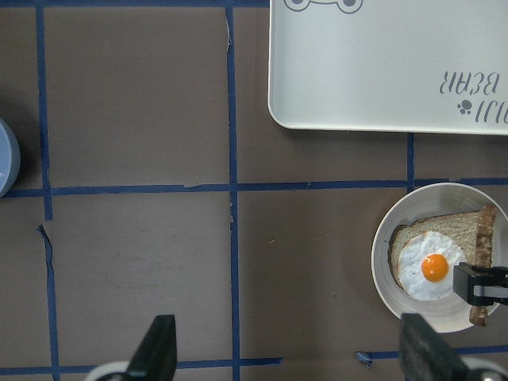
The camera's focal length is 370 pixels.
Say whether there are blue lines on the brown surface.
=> Yes, there are
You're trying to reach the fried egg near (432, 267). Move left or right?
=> Right
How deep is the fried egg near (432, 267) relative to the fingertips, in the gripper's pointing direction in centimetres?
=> 30.6 centimeters
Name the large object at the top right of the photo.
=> A white tray
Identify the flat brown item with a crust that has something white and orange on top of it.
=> A slice of bread
